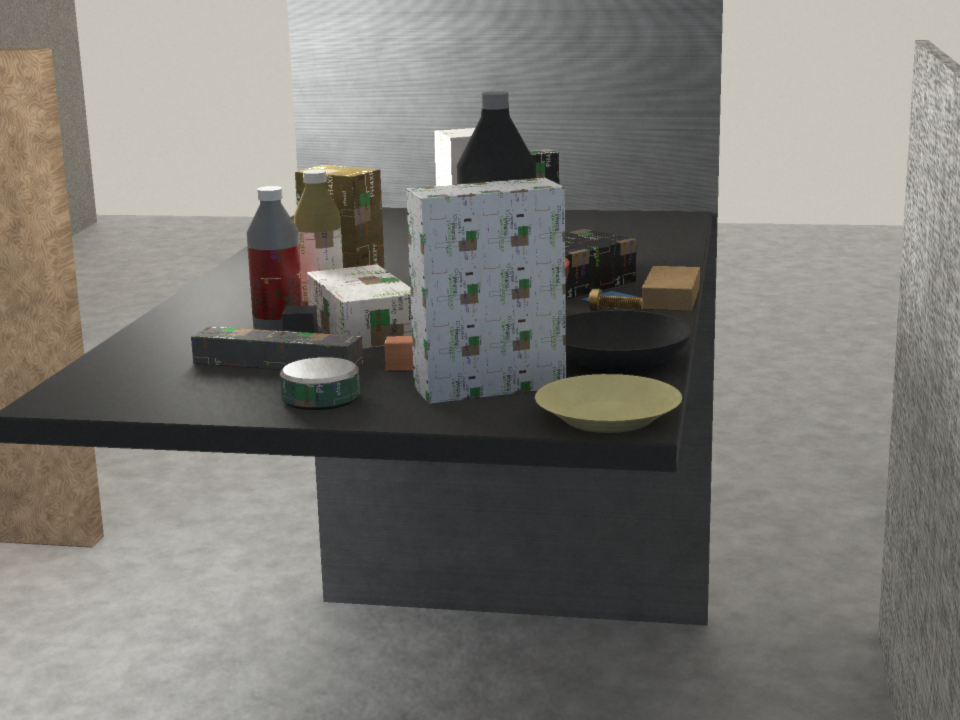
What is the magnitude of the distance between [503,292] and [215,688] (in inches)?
50.92

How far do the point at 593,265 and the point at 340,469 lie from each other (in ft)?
3.145

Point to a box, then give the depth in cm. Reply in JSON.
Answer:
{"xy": [671, 288], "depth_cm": 188.8}

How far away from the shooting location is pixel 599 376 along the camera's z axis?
1.562 meters

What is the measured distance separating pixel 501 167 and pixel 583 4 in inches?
37.83

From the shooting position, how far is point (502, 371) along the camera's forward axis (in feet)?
5.155

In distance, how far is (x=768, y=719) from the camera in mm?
2415

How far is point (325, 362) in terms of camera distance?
5.221 feet

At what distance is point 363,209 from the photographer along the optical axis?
6.435 ft

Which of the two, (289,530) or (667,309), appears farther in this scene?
(289,530)

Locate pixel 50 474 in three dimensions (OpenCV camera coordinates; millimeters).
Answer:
(-913, 243, 3104)

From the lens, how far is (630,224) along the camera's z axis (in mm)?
2420

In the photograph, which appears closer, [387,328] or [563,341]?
[563,341]

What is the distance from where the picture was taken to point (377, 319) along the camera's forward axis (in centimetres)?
175.7

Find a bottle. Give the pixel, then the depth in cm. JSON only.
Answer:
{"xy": [317, 228], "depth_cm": 188.9}

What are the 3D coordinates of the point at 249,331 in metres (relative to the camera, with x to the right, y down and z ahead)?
(-0.272, -0.034, 1.723)

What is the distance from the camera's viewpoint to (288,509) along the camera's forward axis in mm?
3320

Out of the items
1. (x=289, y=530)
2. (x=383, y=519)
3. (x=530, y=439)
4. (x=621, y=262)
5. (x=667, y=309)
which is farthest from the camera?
(x=289, y=530)

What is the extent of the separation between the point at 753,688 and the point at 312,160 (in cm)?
120.5
